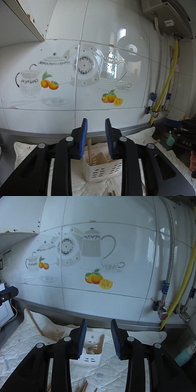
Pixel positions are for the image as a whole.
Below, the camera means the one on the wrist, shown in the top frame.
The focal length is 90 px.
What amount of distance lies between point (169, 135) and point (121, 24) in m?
0.698

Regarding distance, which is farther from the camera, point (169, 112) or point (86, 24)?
point (169, 112)

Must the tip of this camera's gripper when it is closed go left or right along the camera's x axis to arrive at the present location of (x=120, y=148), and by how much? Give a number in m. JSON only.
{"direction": "right", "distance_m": 0.022}

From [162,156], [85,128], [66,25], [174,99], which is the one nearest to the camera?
[162,156]

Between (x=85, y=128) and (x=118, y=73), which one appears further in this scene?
(x=118, y=73)

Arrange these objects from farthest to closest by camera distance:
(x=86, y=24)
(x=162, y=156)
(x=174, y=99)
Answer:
(x=174, y=99) > (x=86, y=24) > (x=162, y=156)

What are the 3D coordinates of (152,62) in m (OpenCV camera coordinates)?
(0.280, -0.180, 0.395)

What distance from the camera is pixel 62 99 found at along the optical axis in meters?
0.313

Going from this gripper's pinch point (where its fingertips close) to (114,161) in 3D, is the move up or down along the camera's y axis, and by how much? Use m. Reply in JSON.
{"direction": "down", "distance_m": 0.150}

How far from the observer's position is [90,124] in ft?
1.245

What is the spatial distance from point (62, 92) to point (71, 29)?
0.745 ft

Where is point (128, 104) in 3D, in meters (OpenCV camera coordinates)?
(0.141, 0.031, 0.414)

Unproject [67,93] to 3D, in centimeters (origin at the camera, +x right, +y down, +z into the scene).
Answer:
(-10.5, -1.5, 31.3)

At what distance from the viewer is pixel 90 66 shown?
0.311 m

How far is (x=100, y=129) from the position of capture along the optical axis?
406 millimetres

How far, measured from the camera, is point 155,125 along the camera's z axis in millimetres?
517

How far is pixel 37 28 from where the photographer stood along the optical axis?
0.453 ft

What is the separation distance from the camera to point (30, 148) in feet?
0.908

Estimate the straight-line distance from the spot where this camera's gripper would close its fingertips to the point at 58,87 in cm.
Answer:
22.2

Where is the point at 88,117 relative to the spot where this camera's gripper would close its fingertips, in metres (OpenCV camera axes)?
(-0.033, 0.044, 0.237)

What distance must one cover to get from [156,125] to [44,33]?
75.9 centimetres

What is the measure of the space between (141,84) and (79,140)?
411 mm

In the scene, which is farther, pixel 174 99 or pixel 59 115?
pixel 174 99

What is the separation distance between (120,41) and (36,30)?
30.1 centimetres

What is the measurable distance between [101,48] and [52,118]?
318 millimetres

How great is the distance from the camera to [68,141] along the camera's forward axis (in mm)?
72

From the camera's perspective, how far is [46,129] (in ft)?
1.059
